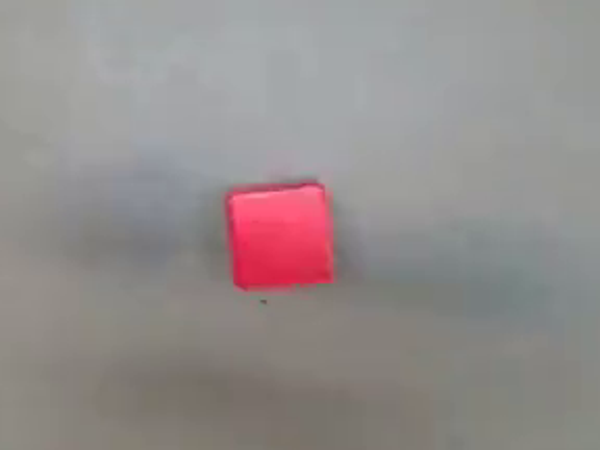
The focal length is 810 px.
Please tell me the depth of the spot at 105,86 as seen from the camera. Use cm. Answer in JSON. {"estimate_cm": 48.9}
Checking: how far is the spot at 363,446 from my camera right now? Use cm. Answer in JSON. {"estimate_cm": 52.4}
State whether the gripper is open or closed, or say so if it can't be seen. No gripper is visible
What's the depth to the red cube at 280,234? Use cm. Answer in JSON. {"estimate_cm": 39.5}
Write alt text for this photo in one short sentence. A small pinkish-red block with a square face sits alone on a plain grey surface.
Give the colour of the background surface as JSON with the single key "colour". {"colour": "grey"}
